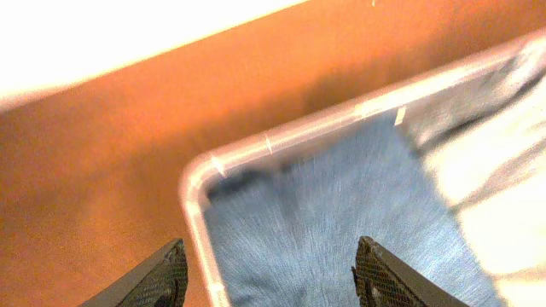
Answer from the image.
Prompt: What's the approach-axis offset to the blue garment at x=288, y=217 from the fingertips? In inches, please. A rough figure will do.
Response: 4 in

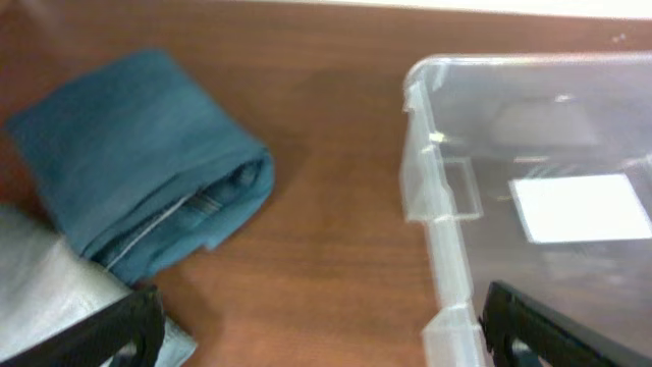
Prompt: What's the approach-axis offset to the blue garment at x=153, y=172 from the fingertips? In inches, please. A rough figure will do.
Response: 8 in

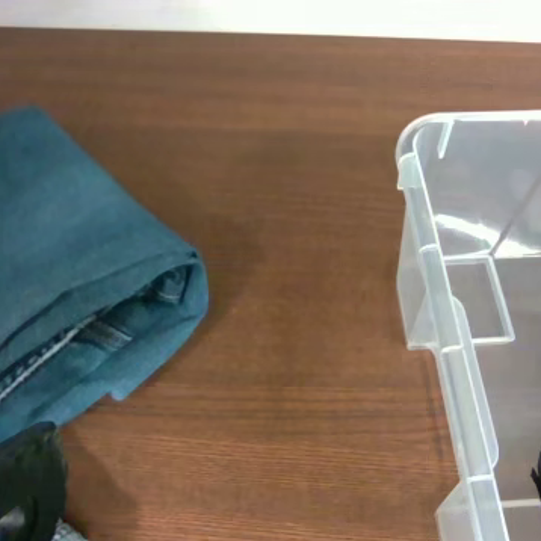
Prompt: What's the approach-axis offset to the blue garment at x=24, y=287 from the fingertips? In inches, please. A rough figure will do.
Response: 8 in

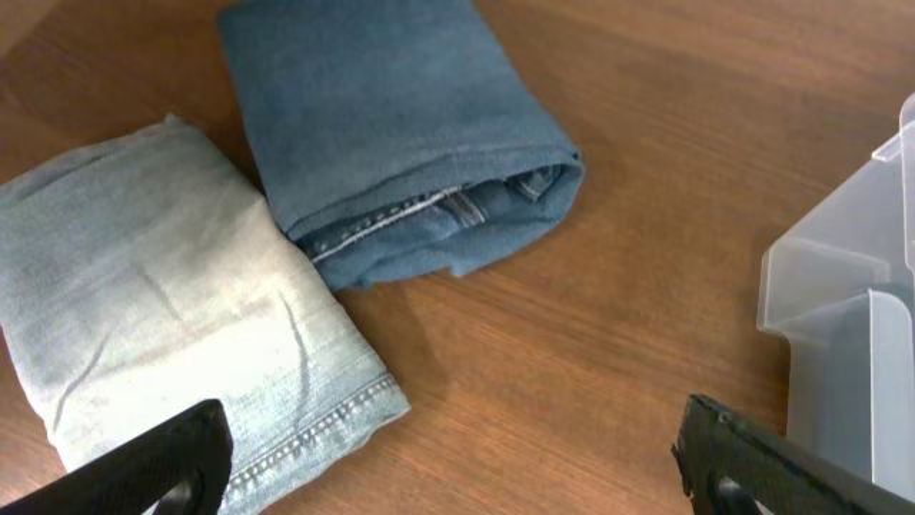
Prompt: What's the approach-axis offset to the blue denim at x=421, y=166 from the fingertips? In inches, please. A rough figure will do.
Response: 8 in

